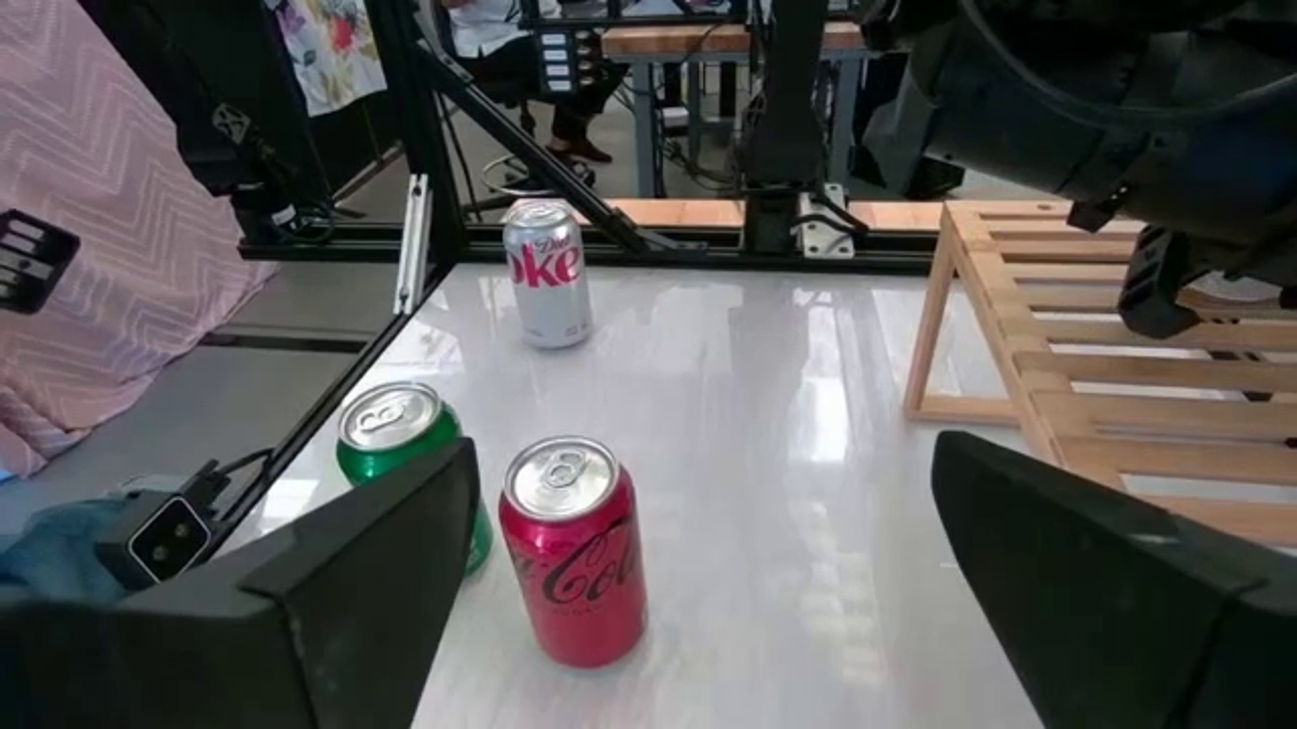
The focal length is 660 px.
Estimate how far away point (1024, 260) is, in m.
0.359
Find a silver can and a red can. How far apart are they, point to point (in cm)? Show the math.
Silver can: at (542, 231), depth: about 54.5 cm
Red can: at (570, 525), depth: about 29.0 cm
Offset in the image plane: about 18.9 cm
Depth offset = 54.5 - 29.0 = 25.5 cm
Straight-line distance = sqrt(offset in the image plane^2 + depth offset^2) = sqrt(18.9^2 + 25.5^2) = 31.7 cm
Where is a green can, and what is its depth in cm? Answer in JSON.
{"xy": [398, 424], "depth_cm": 34.6}
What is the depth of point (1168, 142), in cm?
19.7
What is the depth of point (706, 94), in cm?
327.9
